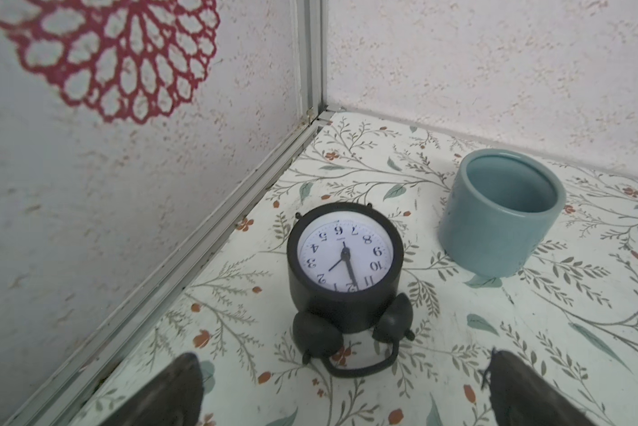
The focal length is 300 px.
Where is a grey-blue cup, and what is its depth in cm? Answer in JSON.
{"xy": [488, 236], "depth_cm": 22.7}
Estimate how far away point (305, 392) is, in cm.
19.2
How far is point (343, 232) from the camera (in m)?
0.240
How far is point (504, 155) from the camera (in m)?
0.254
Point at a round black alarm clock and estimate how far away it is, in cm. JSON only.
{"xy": [344, 250], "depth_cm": 23.1}
